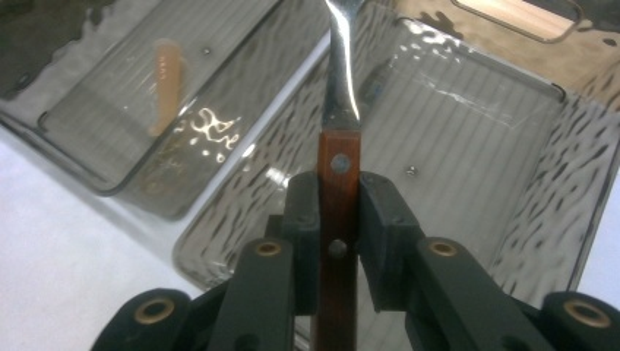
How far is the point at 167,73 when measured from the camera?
25.3cm

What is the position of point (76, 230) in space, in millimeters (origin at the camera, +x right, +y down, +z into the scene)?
(-165, 39, 224)

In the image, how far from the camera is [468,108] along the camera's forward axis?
0.249m

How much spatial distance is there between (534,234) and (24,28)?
1.152ft

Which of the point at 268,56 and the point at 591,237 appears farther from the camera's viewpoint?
the point at 268,56

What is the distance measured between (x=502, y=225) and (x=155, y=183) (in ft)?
0.734

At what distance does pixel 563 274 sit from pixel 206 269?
17.2 cm

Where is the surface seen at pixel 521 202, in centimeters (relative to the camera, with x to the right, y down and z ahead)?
(14.7, 1.9, 21.9)

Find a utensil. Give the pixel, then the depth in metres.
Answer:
[337,171], 0.085 metres

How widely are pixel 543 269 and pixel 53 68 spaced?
0.351 metres

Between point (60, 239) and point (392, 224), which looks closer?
point (392, 224)

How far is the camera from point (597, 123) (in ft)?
0.625

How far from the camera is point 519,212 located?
0.212 m

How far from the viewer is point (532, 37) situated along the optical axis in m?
0.234

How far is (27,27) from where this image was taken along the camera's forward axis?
21.5 centimetres

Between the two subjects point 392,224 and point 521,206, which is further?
point 521,206

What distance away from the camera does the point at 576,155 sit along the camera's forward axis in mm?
189

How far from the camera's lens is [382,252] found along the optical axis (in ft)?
0.227
